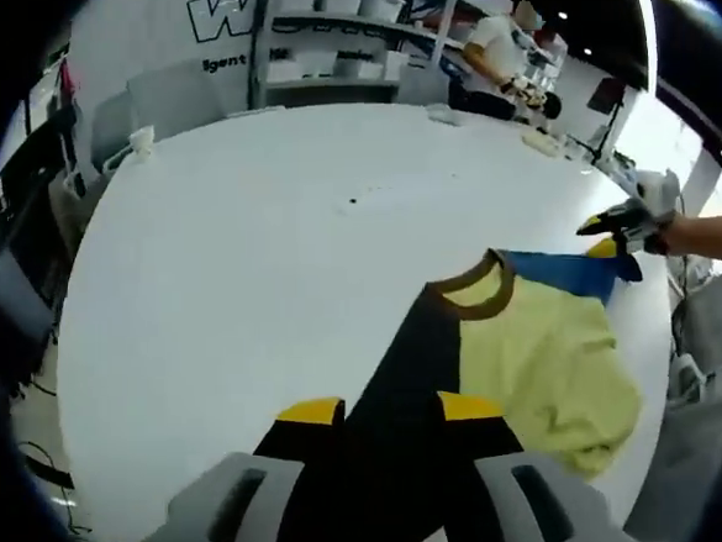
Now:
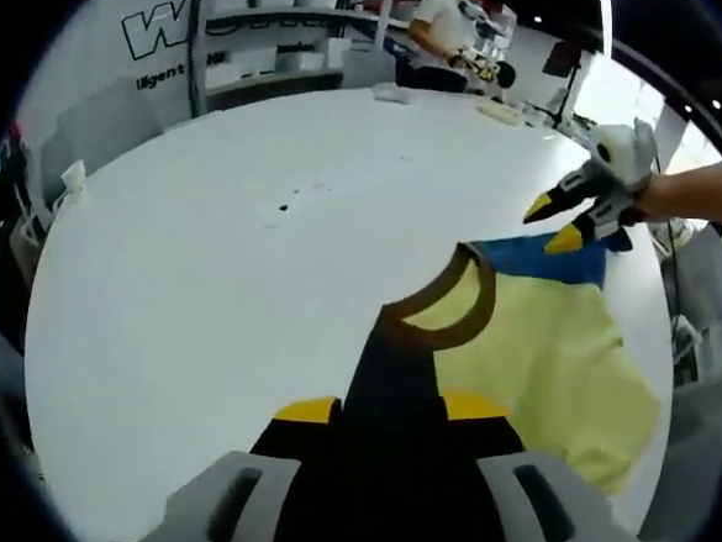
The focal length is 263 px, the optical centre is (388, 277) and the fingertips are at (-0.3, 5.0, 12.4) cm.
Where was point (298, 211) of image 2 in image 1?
[356, 209]
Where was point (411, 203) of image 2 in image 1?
[455, 214]
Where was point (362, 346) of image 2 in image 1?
[407, 309]
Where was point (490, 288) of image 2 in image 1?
[509, 284]
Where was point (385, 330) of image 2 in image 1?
[427, 299]
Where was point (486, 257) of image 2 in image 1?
[509, 263]
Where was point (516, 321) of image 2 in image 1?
[526, 311]
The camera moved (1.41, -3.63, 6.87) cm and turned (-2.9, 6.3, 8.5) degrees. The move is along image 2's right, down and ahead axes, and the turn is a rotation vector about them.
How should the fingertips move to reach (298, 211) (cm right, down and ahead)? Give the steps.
Same point in image 1: (356, 209)
Lens distortion: too large to triangulate
Depth by eye ≈ 27.6 cm
Right of the camera ≈ -10.2 cm
Down from the camera ≈ -7.4 cm
From the fingertips = (right, down, depth) - fingertips = (-10.2, -7.4, 27.6) - (-0.3, 5.0, 12.4) = (-9.9, -12.4, 15.2) cm
Between the fingers? no
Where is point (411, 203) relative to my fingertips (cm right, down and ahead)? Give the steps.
Same point in image 1: (455, 214)
Lens distortion: too large to triangulate
Depth by eye ≈ 32.0 cm
Right of the camera ≈ 2.8 cm
Down from the camera ≈ -9.4 cm
From the fingertips = (right, down, depth) - fingertips = (2.8, -9.4, 32.0) - (-0.3, 5.0, 12.4) = (3.1, -14.4, 19.6) cm
Between the fingers? no
